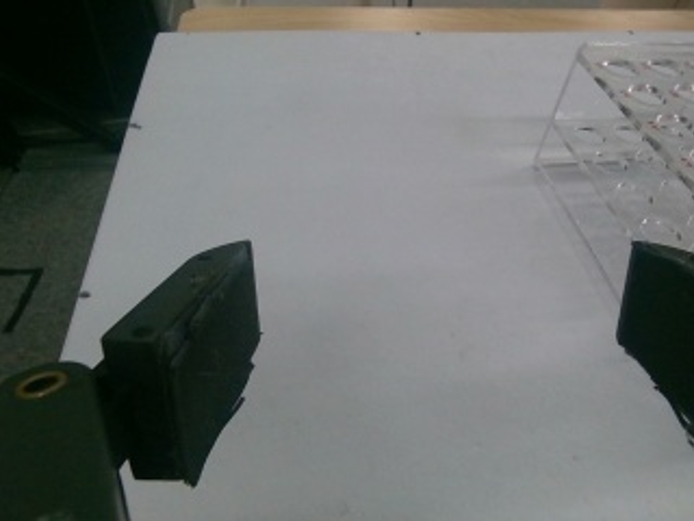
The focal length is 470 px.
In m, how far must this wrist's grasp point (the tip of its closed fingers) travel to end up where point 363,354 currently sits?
0.087

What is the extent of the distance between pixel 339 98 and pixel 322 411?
215mm

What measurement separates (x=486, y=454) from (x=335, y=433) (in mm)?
54

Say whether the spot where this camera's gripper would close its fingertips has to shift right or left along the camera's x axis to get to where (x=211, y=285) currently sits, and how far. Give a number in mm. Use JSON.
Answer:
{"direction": "left", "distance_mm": 42}

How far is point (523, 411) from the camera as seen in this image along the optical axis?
6.81 inches

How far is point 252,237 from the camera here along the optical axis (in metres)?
0.230

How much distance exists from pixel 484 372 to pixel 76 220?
1.248 metres

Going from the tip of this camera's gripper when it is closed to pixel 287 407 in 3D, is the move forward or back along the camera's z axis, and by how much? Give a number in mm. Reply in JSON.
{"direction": "forward", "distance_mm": 64}

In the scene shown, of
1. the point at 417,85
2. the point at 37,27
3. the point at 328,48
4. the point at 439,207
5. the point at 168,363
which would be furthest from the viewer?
the point at 37,27

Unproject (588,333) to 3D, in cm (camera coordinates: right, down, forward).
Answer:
(10.5, 3.2, 19.5)

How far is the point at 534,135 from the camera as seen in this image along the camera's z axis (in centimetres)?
29.2

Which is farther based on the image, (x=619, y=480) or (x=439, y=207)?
(x=439, y=207)

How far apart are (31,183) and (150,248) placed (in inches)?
50.94

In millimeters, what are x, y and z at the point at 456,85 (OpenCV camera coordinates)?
(79, -125, 330)

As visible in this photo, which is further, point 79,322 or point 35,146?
point 35,146

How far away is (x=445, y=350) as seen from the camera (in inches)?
7.49

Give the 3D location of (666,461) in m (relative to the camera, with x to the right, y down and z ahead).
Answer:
(0.116, 0.073, 0.160)

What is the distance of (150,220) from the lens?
0.777ft

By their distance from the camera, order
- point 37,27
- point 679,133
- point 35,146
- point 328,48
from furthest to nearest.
point 35,146
point 37,27
point 328,48
point 679,133

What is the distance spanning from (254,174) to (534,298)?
0.518 ft

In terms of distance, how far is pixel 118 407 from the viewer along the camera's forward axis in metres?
0.070

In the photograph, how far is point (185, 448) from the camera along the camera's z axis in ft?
0.232

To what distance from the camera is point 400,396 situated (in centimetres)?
17.7

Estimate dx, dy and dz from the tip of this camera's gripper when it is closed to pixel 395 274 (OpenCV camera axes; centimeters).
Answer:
(0.3, 0.5, 10.6)

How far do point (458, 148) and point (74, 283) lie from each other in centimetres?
103.8

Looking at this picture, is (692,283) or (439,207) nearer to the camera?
(692,283)

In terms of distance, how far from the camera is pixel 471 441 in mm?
166
